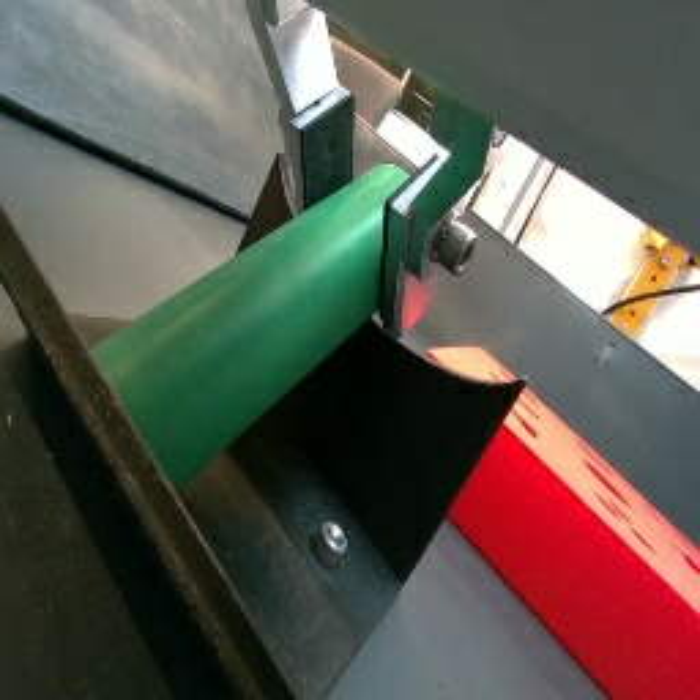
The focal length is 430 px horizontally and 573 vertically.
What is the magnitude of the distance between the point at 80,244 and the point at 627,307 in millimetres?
600

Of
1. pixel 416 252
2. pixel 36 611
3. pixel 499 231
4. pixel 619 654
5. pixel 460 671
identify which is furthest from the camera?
pixel 499 231

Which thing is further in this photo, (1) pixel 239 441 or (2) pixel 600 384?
(2) pixel 600 384

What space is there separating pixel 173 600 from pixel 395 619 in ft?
0.265

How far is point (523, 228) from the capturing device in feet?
2.002

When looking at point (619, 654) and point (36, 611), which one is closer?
point (36, 611)

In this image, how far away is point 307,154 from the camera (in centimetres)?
13.3

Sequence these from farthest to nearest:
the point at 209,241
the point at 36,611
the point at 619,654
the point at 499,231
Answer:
the point at 499,231, the point at 209,241, the point at 619,654, the point at 36,611

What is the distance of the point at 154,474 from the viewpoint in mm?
70

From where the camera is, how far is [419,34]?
0.229 ft

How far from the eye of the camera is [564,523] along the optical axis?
207 millimetres

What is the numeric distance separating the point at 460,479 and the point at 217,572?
0.323 feet

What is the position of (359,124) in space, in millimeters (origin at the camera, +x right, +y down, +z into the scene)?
(27, -263, 660)

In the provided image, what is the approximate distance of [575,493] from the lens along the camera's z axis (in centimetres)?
20.5

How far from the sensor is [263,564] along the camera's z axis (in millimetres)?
117

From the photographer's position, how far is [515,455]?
0.216m

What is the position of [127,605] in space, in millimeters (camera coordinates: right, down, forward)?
(-46, 41, 90)

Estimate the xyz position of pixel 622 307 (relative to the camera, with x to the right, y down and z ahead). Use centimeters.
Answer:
(36.2, -4.1, 54.7)

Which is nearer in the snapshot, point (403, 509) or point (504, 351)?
point (403, 509)

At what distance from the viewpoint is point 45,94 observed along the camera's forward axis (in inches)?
10.22

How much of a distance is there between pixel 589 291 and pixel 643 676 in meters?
0.457

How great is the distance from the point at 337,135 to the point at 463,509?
0.530 feet

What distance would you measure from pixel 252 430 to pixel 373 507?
0.049 m
